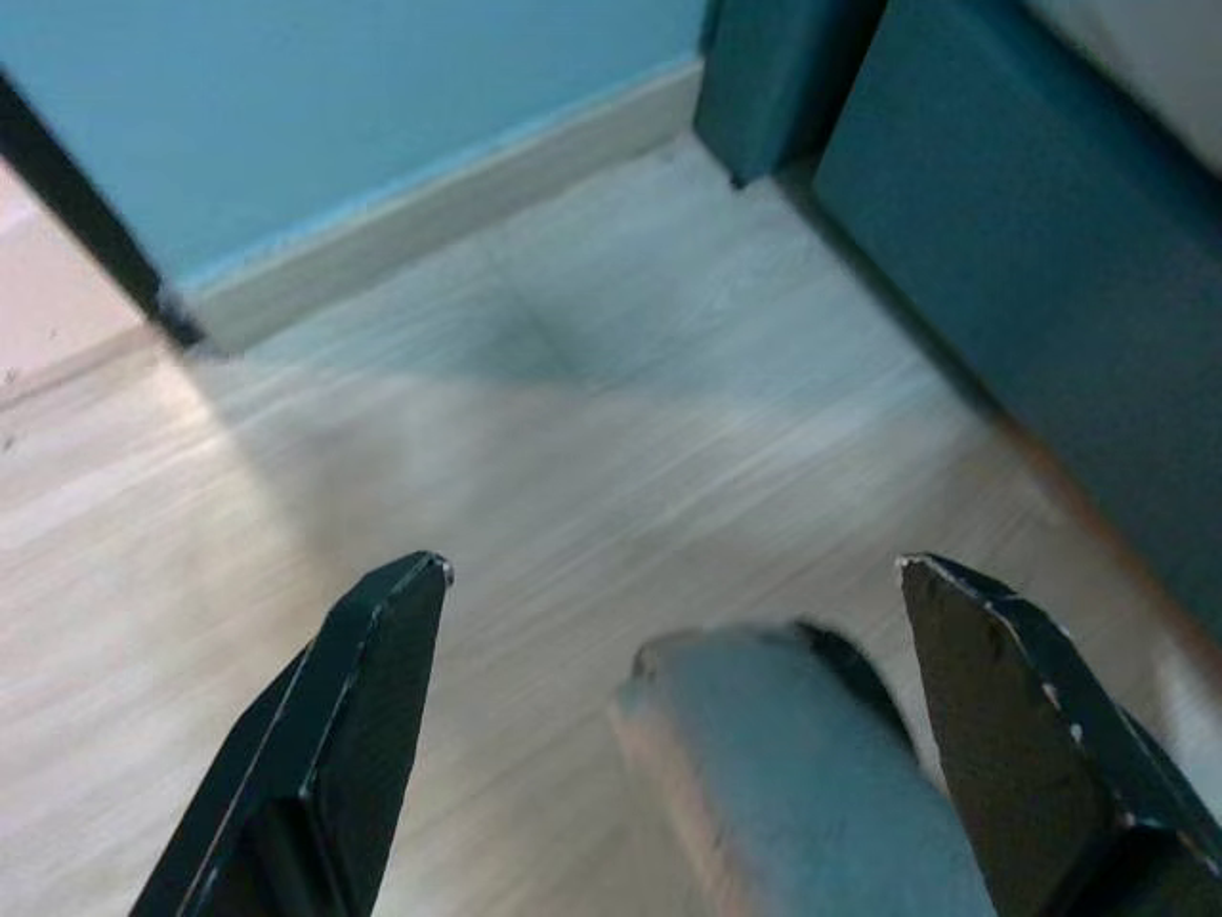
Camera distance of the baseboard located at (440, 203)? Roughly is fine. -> Close to 59 centimetres.
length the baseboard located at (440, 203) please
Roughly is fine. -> Approximately 43 centimetres.
